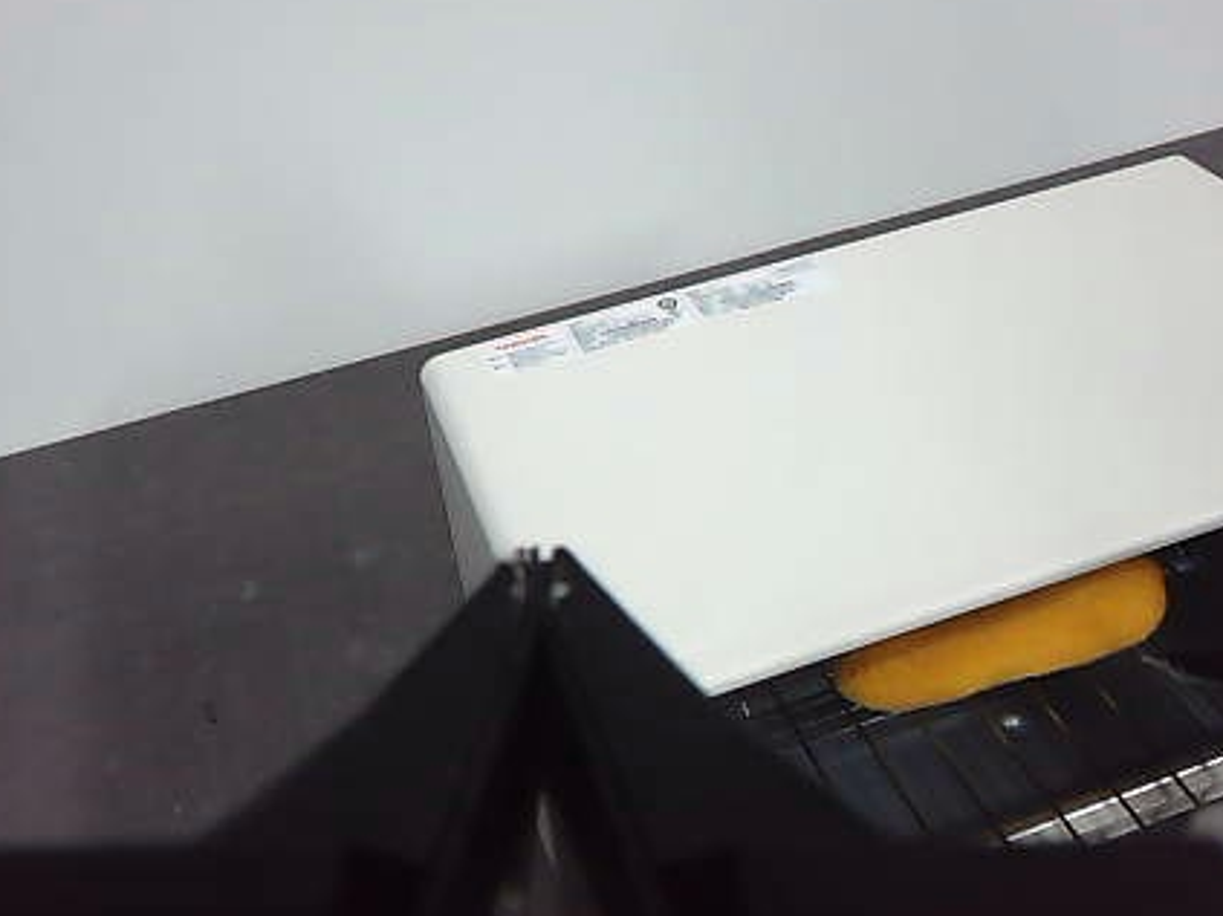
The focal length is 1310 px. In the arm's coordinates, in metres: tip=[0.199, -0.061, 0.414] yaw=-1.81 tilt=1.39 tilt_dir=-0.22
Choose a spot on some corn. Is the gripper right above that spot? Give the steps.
Corn: at (1010, 640)
Going straight down, the gripper lands: below the image
Offset right in the image ≈ 0.121 m
Offset up in the image ≈ 0.211 m
Image right, in the arm's axes = (cos(yaw), sin(yaw)) = (cos(-1.81), sin(-1.81)) = (-0.237, -0.972)
Image up, in the arm's axes = (-sin(yaw), cos(yaw)) = (0.972, -0.237)
Move = offset right × image right + offset up × image up = 0.121 × (-0.237, -0.972) + 0.211 × (0.972, -0.237) = (0.176, -0.168) m
Target = tip + move = (0.199, -0.061) + (0.176, -0.168) = (0.375, -0.229) m
Distance to move = √(0.176² + (-0.168)²) = 0.243 m
Lined up (within 0.02 m)? 0.243 ≥ 0.02, so no
